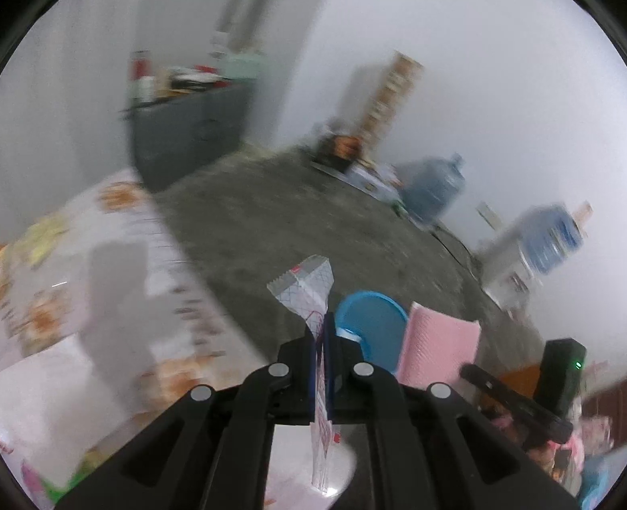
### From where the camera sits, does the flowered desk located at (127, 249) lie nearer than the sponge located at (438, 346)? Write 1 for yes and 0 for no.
0

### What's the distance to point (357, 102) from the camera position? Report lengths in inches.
The camera is 54.3 in from point (357, 102).

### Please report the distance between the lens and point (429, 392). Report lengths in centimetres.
Roughly 6.1 cm from the viewpoint.

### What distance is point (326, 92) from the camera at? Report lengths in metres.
About 1.227 m.

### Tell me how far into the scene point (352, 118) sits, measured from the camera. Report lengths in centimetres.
146.4 cm, roughly.

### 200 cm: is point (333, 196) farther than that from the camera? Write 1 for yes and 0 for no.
0

